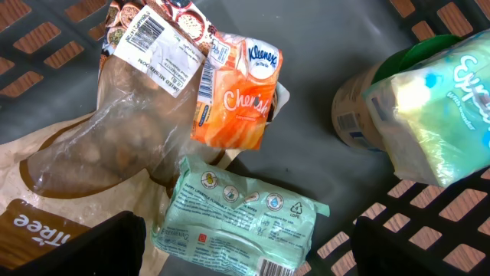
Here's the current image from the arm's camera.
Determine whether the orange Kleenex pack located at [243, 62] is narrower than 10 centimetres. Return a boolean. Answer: true
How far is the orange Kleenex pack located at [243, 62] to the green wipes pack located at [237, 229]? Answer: 11.5 centimetres
